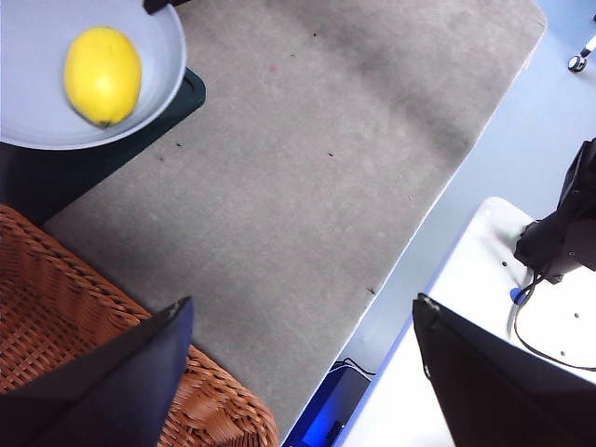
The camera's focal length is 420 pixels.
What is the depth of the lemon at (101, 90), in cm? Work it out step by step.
Physical span ≈ 9.3 cm
Endpoints: (99, 126), (105, 26)
Span in the image = sqrt((105 - 99)^2 + (126 - 26)^2) = 100 px
Distance = focal length * physical span / span in the image = 420 * 9.3 / 100 = 39.1 cm
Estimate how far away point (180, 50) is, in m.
0.43
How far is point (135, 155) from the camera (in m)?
0.43
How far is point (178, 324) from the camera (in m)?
0.10
